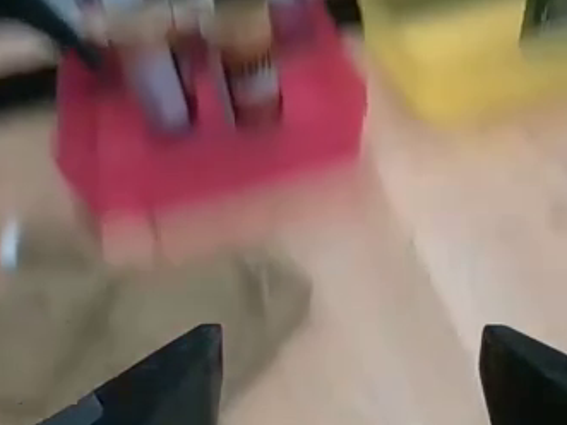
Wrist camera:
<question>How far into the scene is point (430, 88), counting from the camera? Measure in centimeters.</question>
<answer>Approx. 48.4 cm.</answer>
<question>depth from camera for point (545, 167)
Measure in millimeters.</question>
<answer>Approx. 452 mm.</answer>
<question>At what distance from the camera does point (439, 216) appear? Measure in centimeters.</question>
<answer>Approx. 43.1 cm.</answer>
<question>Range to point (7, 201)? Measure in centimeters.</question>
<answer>Approx. 51.2 cm.</answer>
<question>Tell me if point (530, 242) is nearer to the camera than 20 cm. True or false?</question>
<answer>False.</answer>
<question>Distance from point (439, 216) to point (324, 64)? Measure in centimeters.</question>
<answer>Approx. 20.8 cm.</answer>
